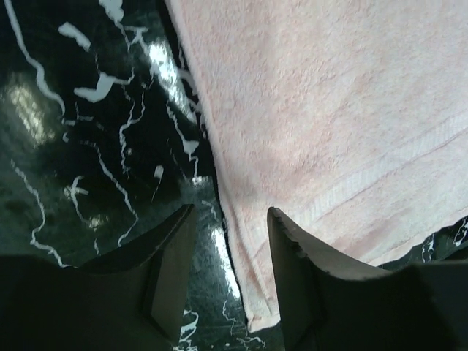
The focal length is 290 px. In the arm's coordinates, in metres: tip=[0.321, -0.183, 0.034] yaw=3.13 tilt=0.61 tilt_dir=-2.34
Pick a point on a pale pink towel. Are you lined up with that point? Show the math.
Pale pink towel: pixel (335, 100)
Going straight down, the gripper lands at: (214, 195)
Gap right in the picture: about 0.080 m
Gap up in the picture: about 0.051 m
Picture right, in the arm's axes = (cos(yaw), sin(yaw)) = (cos(3.13), sin(3.13)) = (-1.000, 0.012)
Picture up, in the arm's axes = (-sin(yaw), cos(yaw)) = (-0.012, -1.000)
Move = gap right * picture right + gap up * picture up = 0.080 * (-1.000, 0.012) + 0.051 * (-0.012, -1.000) = (-0.081, -0.050) m
Target = tip + move = (0.321, -0.183) + (-0.081, -0.050) = (0.240, -0.233) m
Distance to move = sqrt((-0.081)^2 + (-0.050)^2) = 0.095 m
Lined up (within 0.02 m)? 0.095 >= 0.02, so no
